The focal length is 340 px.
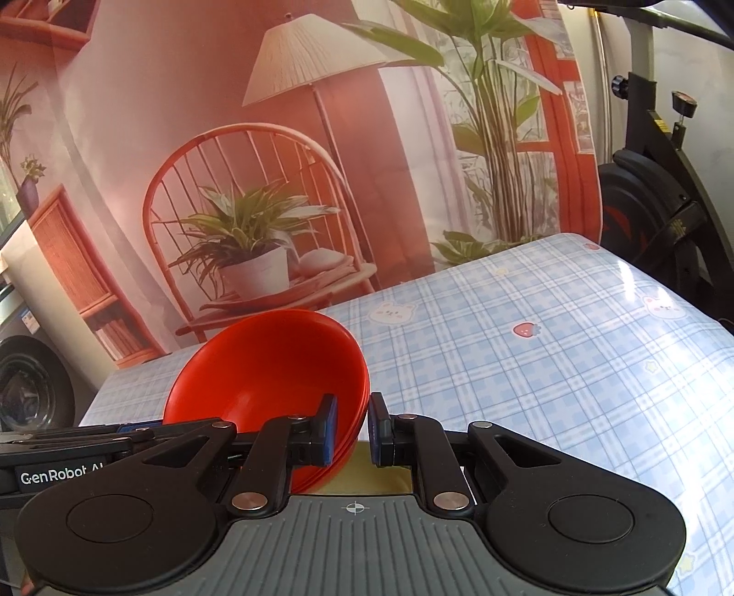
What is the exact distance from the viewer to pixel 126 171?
51.9cm

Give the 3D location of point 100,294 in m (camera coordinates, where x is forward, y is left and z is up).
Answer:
(0.665, 0.598, 0.063)

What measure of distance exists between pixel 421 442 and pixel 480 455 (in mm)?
16

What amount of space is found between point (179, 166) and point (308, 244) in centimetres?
29.2

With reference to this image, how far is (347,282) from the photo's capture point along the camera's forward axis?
0.694m

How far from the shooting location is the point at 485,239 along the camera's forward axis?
2.125 feet

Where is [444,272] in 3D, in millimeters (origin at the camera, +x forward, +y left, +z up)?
(509, -142, 73)

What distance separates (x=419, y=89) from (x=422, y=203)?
8.49 inches

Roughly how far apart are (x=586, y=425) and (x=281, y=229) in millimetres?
568

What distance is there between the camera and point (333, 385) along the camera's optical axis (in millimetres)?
173

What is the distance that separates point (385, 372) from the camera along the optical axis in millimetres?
379

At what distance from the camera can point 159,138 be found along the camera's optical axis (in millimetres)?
492

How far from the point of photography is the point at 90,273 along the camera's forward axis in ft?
2.078

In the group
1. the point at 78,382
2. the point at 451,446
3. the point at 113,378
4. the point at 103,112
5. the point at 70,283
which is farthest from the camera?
the point at 78,382

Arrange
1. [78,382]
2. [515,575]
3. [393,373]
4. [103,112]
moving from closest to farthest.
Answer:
[515,575]
[393,373]
[103,112]
[78,382]

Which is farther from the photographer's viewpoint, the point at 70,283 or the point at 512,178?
the point at 70,283

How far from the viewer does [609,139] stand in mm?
711

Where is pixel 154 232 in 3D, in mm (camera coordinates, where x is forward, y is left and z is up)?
(600, 396, 177)

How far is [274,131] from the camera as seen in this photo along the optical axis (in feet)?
1.674

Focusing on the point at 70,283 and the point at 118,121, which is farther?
the point at 70,283

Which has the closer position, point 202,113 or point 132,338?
point 202,113

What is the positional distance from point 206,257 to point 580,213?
0.775 meters

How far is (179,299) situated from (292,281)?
269mm
